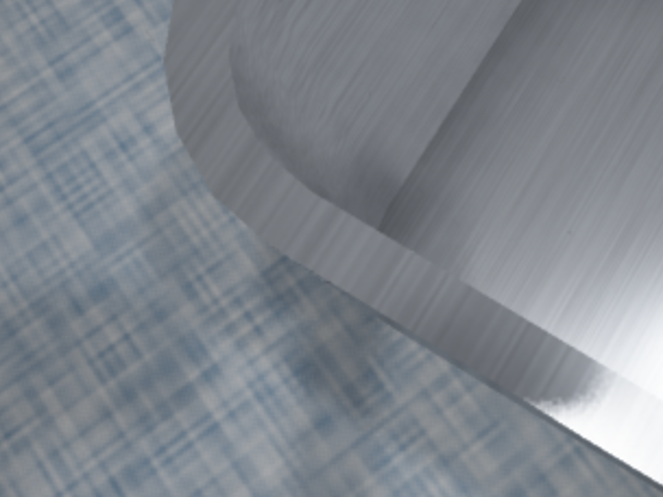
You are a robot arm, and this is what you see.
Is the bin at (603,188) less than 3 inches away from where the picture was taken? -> no
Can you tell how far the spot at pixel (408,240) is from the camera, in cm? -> 12.1 centimeters from the camera.
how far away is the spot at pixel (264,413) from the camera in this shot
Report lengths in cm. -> Its depth is about 12.3 centimeters.
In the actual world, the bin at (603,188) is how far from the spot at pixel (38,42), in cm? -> About 12.9 centimeters, straight-line.
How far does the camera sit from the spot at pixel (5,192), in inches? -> Around 5.8 inches.
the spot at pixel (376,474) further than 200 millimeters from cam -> no
